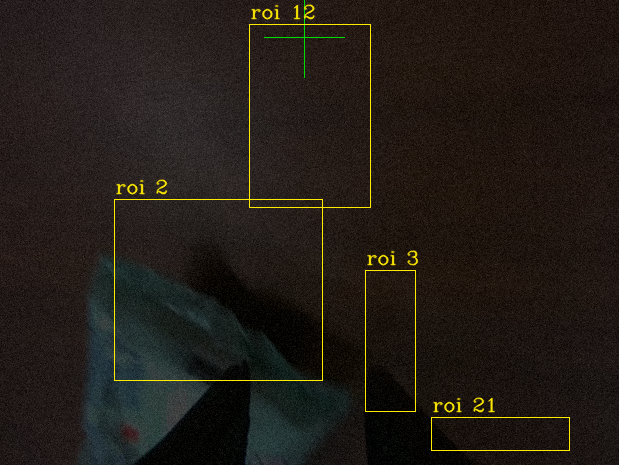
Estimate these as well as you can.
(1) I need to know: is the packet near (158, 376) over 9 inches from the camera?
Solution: No
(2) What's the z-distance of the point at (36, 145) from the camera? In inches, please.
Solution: About 6.1 inches
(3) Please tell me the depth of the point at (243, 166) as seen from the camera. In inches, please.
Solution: About 5.1 inches
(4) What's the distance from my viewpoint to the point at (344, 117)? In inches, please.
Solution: About 4.6 inches
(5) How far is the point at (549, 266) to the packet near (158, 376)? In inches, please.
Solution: About 4.2 inches
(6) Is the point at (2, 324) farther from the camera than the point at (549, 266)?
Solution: Yes
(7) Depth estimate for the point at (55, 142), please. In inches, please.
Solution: About 6.0 inches
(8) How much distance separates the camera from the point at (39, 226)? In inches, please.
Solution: About 6.4 inches
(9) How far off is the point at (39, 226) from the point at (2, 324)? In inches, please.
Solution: About 2.1 inches
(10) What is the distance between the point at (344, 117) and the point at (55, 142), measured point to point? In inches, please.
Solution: About 4.3 inches
